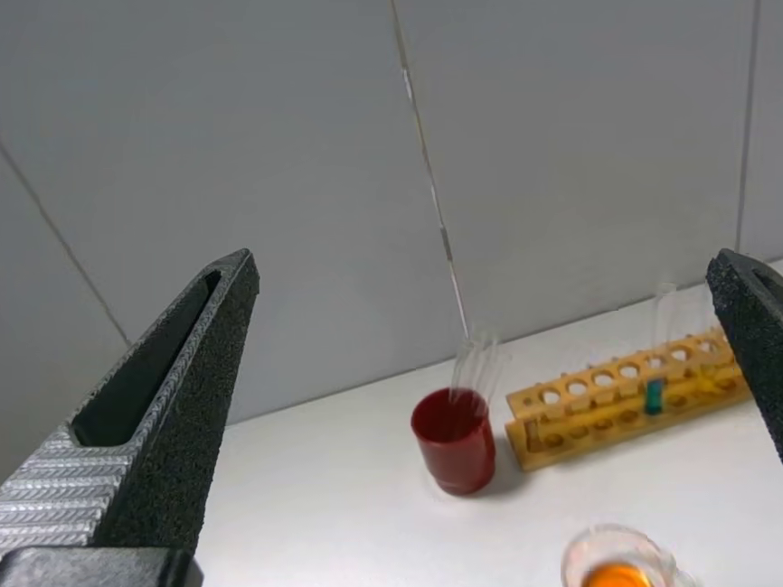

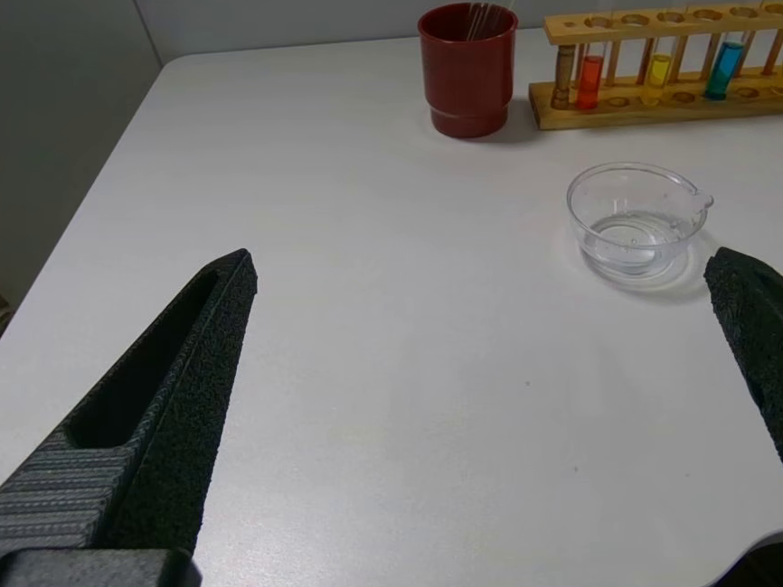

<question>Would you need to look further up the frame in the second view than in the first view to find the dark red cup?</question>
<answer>yes</answer>
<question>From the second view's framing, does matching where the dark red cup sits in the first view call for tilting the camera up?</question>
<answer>yes</answer>
